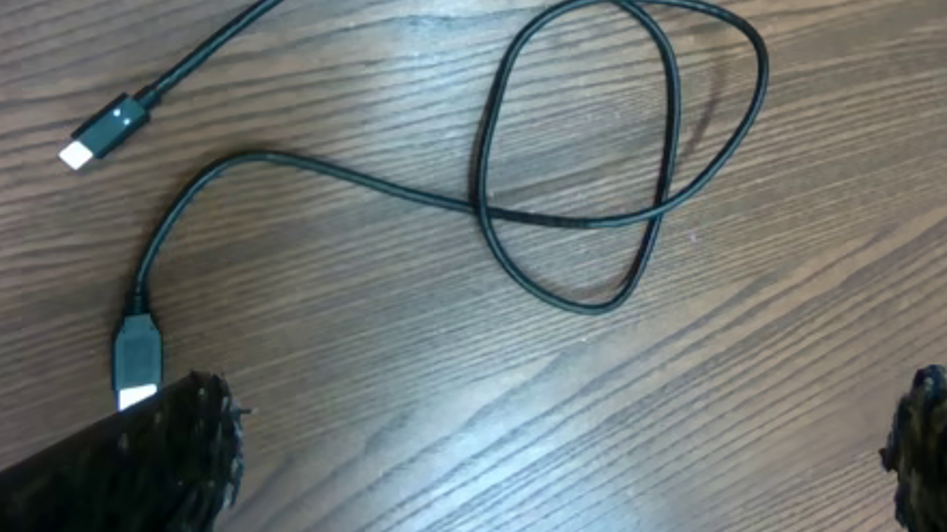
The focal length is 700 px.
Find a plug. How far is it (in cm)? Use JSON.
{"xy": [121, 116], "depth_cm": 24.4}
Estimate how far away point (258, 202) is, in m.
0.269
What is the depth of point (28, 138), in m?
0.243
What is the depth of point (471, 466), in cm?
30.9
